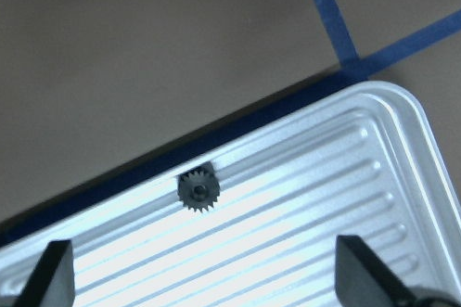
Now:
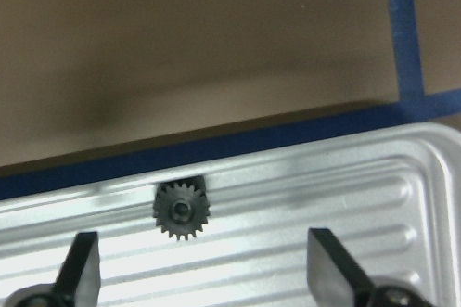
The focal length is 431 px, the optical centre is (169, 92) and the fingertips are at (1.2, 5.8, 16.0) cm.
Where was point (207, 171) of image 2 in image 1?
[211, 157]
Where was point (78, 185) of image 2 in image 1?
[121, 192]
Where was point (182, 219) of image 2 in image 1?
[200, 197]
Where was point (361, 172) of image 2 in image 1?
[326, 129]
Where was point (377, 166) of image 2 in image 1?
[338, 121]
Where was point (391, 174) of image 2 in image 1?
[350, 124]
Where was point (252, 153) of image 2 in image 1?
[241, 136]
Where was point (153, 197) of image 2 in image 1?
[177, 186]
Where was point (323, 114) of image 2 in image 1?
[287, 94]
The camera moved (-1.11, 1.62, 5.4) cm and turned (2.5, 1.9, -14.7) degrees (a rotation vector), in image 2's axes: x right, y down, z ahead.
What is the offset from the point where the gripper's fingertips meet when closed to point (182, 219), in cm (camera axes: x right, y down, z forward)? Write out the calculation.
Match in image 1: (200, 197)
Lens distortion: small
Corrected for the turn = (200, 197) rotated by (-2.5, -1.9, 14.7) degrees = (156, 220)
Disparity in x = 156 - 182 = -26 px
Pixels from centre = 156 - 169 = -13 px
Depth = (focal length * move right - pixels from centre * move ahead) / disparity = (431 * (-1.11) - (-13) * 5.4) / (-26) = (-478.41 - (-70.2)) / (-26) = -408.21 / (-26) = 15.7 cm
Right of the camera = (x - centre x) * depth / focal length = (182 - 169) * 15.7 / 431 = 0.5 cm
Down from the camera = (y - centre y) * depth / focal length = (219 - 92) * 15.7 / 431 = 4.6 cm
Offset = (right, down, depth) - fingertips = (0.5, 4.6, 15.7) - (1.2, 5.8, 16.0) = (-0.7, -1.2, -0.3) cm
Between the fingers? maybe
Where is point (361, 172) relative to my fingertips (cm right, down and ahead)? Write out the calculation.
Match in image 1: (326, 129)
Lens distortion: small
Corrected for the turn = (326, 129) rotated by (-2.5, -1.9, 14.7) degrees = (294, 184)
Disparity in x = 294 - 361 = -67 px
Pixels from centre = 294 - 169 = 125 px
Depth = (focal length * move right - pixels from centre * move ahead) / disparity = (431 * (-1.11) - 125 * 5.4) / (-67) = (-478.41 - 675) / (-67) = -1153.41 / (-67) = 17.2 cm
Right of the camera = (x - centre x) * depth / focal length = (361 - 169) * 17.2 / 431 = 7.7 cm
Down from the camera = (y - centre y) * depth / focal length = (172 - 92) * 17.2 / 431 = 3.2 cm
Offset = (right, down, depth) - fingertips = (7.7, 3.2, 17.2) - (1.2, 5.8, 16.0) = (6.5, -2.6, 1.2) cm
Between the fingers? no
